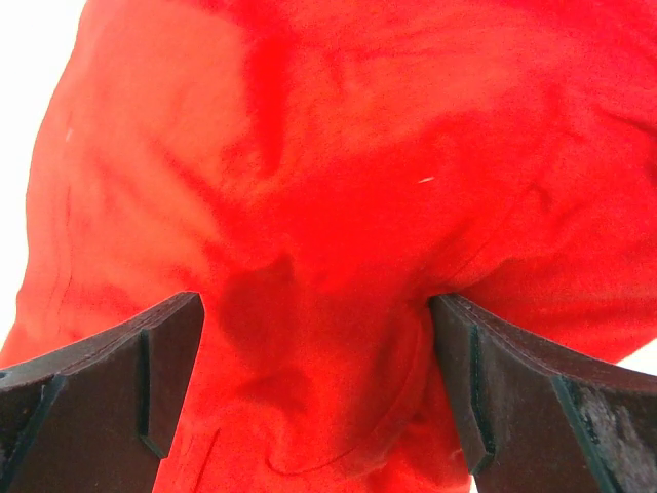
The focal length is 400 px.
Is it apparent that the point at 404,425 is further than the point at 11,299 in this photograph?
No

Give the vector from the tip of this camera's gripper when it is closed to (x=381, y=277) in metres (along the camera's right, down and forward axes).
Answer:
(0.023, -0.010, -0.013)

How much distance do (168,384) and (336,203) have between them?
7.7cm

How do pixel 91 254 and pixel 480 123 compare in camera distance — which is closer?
pixel 480 123

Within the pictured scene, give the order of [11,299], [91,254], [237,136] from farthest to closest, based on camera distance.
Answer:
[11,299], [91,254], [237,136]

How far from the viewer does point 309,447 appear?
0.142m

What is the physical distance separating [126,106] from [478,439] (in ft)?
0.556

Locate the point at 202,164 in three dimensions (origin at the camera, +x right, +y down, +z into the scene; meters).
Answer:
(-0.047, -0.031, 0.148)

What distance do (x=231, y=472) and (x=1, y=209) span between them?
17.3 centimetres

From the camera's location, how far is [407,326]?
0.458 feet

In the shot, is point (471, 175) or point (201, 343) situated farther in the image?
point (201, 343)

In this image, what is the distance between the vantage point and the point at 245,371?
0.150 m

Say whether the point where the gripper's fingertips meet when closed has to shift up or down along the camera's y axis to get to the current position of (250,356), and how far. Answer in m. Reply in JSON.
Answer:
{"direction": "down", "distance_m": 0.021}

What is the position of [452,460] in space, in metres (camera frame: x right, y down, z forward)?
(0.040, 0.070, 0.132)

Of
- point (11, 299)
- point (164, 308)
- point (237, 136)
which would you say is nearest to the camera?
point (164, 308)

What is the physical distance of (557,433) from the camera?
0.067 m

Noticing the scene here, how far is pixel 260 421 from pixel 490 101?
138 millimetres

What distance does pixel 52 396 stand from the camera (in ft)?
0.228

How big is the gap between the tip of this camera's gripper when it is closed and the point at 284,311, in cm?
1.2

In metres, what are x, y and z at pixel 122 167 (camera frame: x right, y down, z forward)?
(-0.083, -0.032, 0.160)

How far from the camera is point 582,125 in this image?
4.98 inches

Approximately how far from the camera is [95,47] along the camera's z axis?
0.539ft

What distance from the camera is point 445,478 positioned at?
5.21 inches

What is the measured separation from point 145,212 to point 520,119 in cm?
13.9

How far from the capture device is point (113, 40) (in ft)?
0.529

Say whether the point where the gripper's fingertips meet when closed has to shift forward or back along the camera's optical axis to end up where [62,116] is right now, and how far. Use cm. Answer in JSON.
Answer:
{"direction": "forward", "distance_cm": 2.3}

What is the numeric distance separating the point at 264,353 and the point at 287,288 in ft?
0.088
